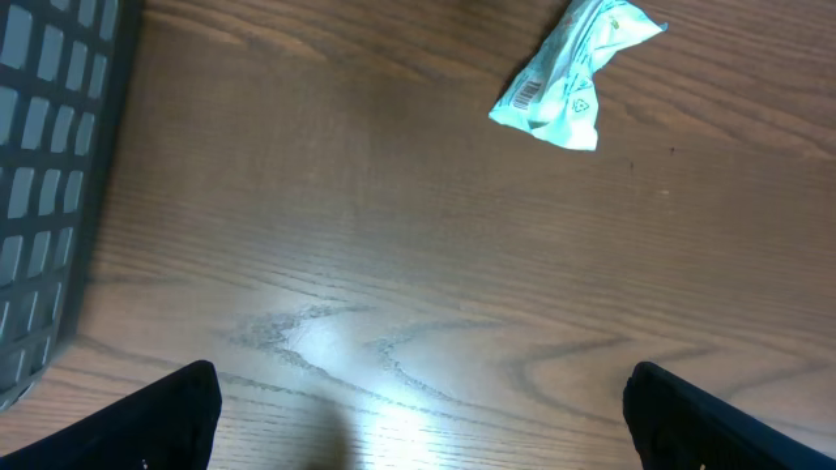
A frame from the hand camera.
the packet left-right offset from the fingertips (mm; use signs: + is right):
87
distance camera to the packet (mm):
294
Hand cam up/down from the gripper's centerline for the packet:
up
